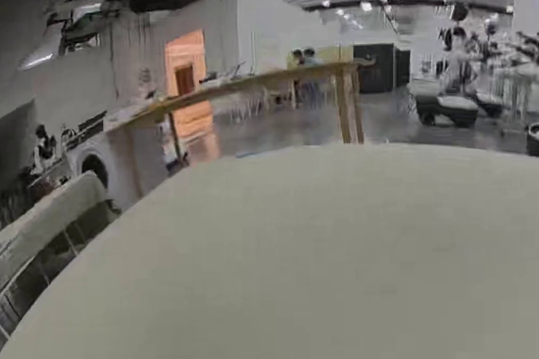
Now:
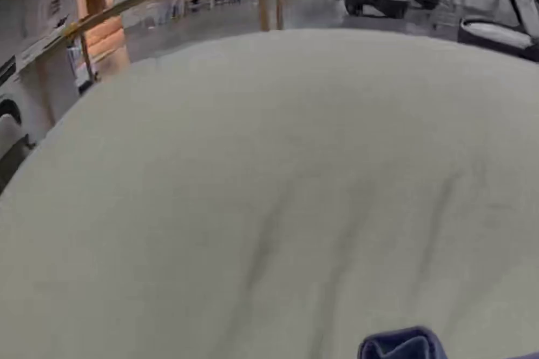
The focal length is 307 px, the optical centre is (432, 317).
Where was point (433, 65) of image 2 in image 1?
[533, 194]
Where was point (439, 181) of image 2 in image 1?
out of view
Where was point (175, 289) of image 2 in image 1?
out of view
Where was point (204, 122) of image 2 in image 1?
[296, 260]
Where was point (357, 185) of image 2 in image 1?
out of view
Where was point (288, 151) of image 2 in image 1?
[403, 323]
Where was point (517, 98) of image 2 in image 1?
out of view
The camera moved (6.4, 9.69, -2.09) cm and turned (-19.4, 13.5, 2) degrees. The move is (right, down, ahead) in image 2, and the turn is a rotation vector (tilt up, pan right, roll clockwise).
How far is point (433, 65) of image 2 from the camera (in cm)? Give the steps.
Match in image 1: (533, 194)
Lens distortion: too large to triangulate
Depth ≈ 51.2 cm
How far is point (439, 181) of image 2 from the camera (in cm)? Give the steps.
Match in image 1: out of view, so can't triangulate
Depth ≈ 30.6 cm
